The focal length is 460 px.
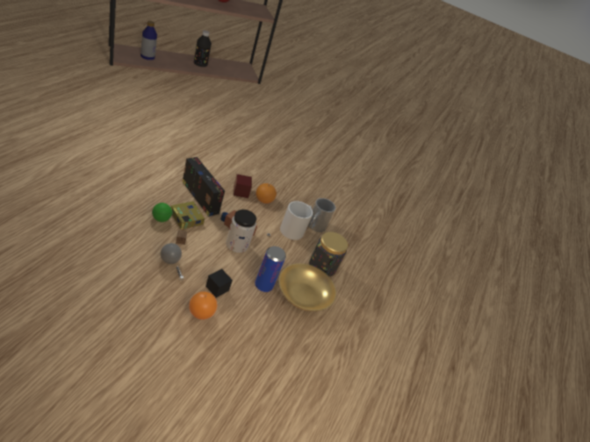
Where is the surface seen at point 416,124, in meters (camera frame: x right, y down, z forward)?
(0.611, -0.489, 2.367)

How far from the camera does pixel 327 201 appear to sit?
1507mm

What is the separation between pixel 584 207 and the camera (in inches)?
87.22

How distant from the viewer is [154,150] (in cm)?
157.2

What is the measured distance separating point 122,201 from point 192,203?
20.4cm

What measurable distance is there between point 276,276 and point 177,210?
36.7 cm

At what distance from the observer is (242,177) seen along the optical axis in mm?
1519

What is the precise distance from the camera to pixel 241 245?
4.288 feet

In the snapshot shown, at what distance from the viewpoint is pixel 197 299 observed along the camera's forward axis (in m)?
1.098

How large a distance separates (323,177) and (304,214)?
0.334m

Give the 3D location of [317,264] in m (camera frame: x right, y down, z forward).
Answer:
(0.064, 0.125, 1.341)

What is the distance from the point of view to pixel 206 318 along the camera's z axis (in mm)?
1113

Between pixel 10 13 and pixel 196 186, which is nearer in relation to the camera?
pixel 196 186

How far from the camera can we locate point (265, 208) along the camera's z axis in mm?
1521

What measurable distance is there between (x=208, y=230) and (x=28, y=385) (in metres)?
0.620

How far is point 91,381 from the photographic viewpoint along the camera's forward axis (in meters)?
0.938

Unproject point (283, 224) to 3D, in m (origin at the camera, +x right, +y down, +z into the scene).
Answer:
(-0.037, 0.010, 1.441)

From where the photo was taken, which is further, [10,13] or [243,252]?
[10,13]

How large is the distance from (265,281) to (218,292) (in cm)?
12.9

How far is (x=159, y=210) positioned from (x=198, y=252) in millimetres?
162
